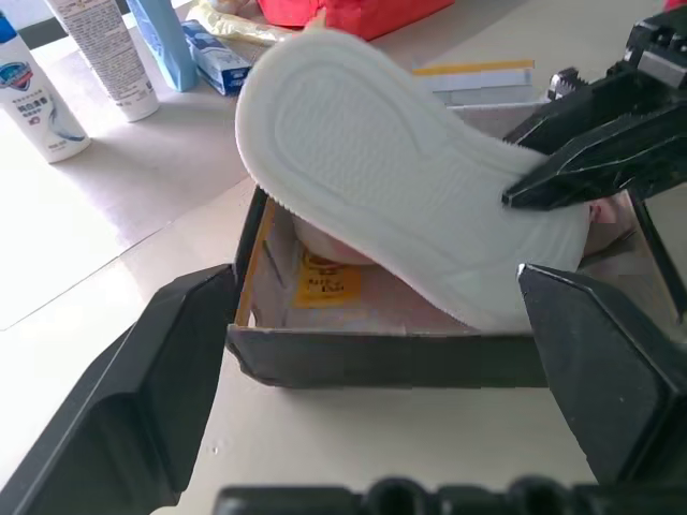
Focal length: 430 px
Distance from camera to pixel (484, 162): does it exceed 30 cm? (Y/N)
N
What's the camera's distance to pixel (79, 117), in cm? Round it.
Pixel (79, 117) sits about 42 cm away.
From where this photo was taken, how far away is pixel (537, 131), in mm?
It's 181 mm away.
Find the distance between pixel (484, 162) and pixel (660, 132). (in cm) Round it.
My estimate is 6 cm.
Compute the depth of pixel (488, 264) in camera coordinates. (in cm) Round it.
17 cm.
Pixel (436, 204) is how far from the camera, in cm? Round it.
Maybe 16 cm.
